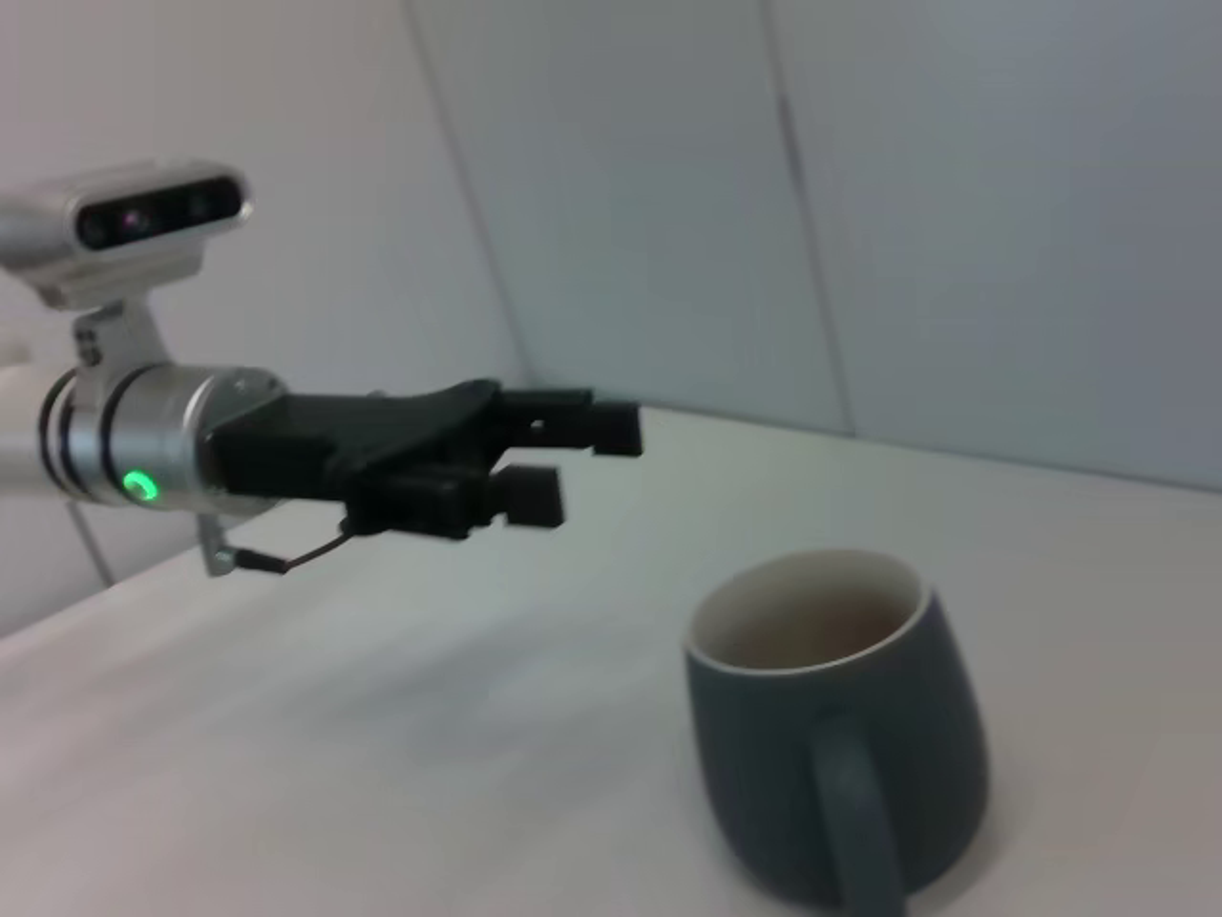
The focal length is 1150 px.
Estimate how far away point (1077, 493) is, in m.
0.577
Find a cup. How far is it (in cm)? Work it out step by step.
Pixel: (841, 746)
Opposite edges: (702, 764), (976, 709)
Size in the image = √((976 - 702)² + (764 - 709)²) = 279 px
Physical size ≈ 8.7 cm
Depth = focal length × physical size / size in the image = 1150 × 8.7 / 279 = 35.9 cm
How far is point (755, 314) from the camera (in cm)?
73.9
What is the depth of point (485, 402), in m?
0.424
